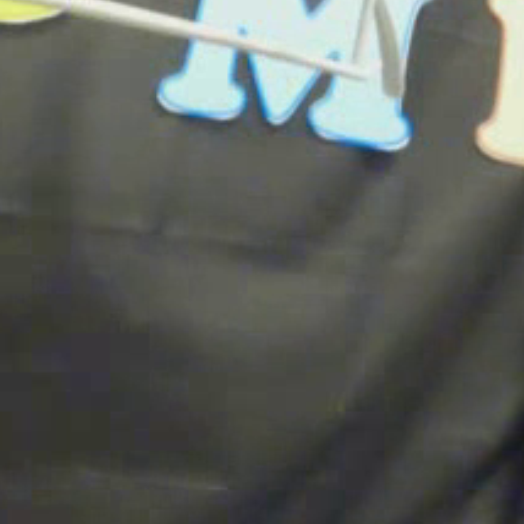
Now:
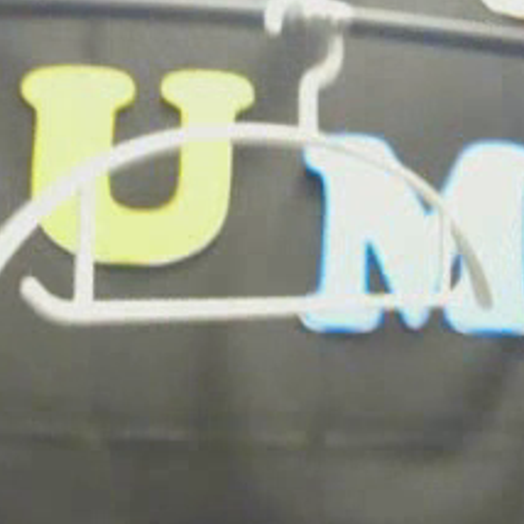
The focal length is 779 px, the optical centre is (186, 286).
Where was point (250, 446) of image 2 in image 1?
[83, 234]
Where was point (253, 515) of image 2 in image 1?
[78, 307]
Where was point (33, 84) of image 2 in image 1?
out of view
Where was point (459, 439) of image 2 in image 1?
[304, 250]
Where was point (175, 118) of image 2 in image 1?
out of view
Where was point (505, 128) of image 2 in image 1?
out of view
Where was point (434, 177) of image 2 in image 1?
out of view
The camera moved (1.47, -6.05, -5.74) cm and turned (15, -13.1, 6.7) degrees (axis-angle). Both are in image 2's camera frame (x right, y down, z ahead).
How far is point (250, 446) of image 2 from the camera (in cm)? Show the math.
Same point in image 1: (83, 234)
Lens distortion: too large to triangulate
Depth ≈ 103.1 cm
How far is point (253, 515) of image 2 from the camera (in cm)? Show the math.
Same point in image 1: (78, 307)
Lens distortion: too large to triangulate
Depth ≈ 101.3 cm
